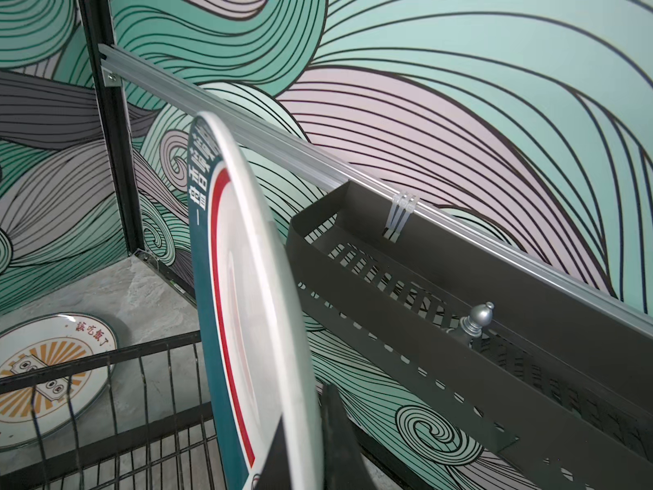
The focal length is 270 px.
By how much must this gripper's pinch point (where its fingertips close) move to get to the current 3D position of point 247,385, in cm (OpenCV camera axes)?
(-4.0, 2.6, 6.2)

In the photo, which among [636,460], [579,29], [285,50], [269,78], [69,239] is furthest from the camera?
[69,239]

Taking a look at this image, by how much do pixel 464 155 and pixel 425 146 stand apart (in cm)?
3.7

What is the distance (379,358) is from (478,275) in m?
0.131

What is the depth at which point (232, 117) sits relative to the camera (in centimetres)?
34.0

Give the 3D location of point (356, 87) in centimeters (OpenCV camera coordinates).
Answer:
(3.1, -15.5, 28.9)

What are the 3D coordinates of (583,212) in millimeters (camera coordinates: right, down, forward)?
(214, -26, 242)

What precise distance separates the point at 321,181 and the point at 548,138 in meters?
0.201

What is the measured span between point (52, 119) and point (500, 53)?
2.083ft

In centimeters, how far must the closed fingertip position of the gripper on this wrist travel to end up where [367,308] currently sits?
10.2

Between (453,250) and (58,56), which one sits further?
(58,56)

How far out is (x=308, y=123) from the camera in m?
0.332

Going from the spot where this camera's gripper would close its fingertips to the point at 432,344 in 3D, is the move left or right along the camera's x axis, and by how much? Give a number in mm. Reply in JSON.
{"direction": "right", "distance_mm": 71}

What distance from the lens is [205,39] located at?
1.156ft

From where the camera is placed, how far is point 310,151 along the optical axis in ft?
1.046

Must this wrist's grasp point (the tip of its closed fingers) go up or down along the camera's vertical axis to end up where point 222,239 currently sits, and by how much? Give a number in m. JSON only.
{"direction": "up", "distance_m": 0.052}

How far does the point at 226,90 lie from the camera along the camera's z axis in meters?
0.371

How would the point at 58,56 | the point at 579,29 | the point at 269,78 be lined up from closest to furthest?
the point at 579,29 → the point at 269,78 → the point at 58,56

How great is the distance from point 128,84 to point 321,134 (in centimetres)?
39.9

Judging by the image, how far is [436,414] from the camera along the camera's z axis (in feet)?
1.390

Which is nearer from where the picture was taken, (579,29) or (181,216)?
(579,29)

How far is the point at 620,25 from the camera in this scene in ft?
0.632

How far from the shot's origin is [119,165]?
53.7 centimetres

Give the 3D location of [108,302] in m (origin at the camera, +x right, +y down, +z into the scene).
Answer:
(-0.432, 0.107, 0.523)

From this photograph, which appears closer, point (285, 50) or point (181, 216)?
point (285, 50)

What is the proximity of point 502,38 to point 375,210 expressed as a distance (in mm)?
162

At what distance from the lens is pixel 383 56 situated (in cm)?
26.6
